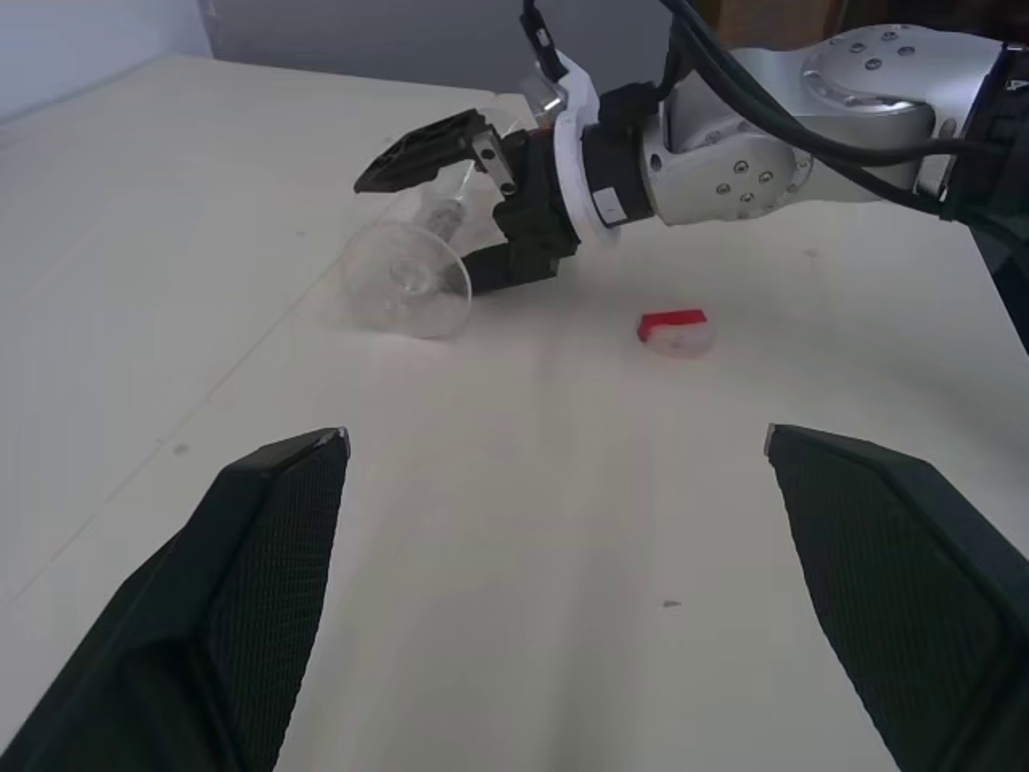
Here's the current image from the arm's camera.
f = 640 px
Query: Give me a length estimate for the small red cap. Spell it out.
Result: four centimetres
